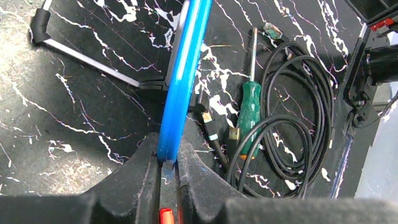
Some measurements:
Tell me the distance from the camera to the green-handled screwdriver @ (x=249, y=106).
About 352 mm
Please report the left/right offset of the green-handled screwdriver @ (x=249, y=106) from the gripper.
88 mm to the right
